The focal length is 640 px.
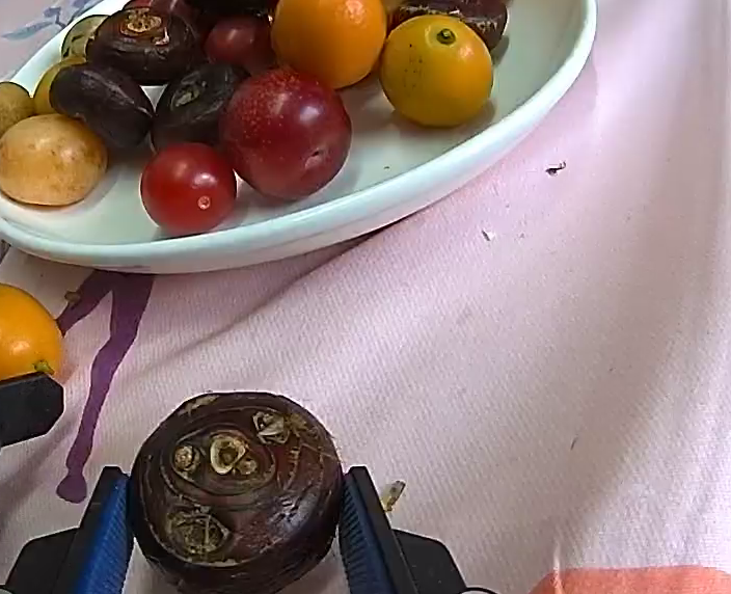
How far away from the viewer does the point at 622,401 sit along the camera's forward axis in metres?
0.13

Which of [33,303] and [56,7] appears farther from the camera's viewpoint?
[56,7]

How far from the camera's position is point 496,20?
218 millimetres

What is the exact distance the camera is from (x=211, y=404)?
11.8 centimetres

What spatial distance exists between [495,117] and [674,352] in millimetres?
100

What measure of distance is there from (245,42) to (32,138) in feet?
0.29

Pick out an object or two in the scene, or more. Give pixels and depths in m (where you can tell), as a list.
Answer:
- orange fruit (0, 331): 0.158 m
- dark brown water chestnut (234, 508)

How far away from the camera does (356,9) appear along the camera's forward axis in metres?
0.18

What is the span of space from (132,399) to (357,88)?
0.14 meters

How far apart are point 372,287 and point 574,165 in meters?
0.08

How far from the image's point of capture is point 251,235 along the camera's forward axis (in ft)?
0.49

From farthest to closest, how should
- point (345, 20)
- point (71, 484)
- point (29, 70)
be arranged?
point (29, 70) → point (345, 20) → point (71, 484)

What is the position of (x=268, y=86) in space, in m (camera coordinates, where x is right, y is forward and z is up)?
(-0.027, 0.178, 0.061)

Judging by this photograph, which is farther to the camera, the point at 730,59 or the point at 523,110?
the point at 730,59

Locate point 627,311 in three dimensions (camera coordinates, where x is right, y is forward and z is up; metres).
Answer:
(0.066, 0.151, -0.003)

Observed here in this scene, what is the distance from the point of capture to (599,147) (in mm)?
195

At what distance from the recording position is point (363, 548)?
0.319ft

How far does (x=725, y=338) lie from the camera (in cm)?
13.1
